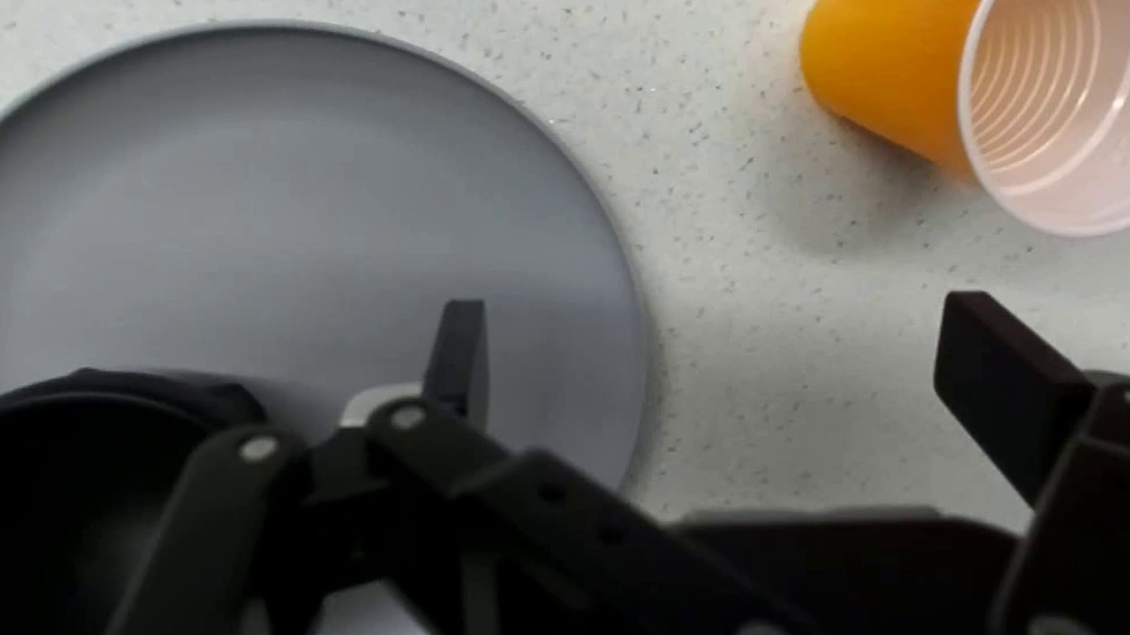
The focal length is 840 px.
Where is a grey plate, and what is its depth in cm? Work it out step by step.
Position in the image: (271, 175)
Edges: (264, 404), (279, 24)
Apparent size = sqrt((279 - 264)^2 + (404 - 24)^2) = 380 px
Physical size ≈ 14.2 cm
Distance from the camera = focal length * physical size / apparent size = 840 * 14.2 / 380 = 31.4 cm
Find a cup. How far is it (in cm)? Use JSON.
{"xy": [894, 36], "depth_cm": 25.0}
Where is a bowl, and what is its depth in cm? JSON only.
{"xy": [29, 520], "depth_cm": 26.0}
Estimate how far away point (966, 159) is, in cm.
22.6
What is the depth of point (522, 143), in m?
0.307
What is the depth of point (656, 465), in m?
0.366
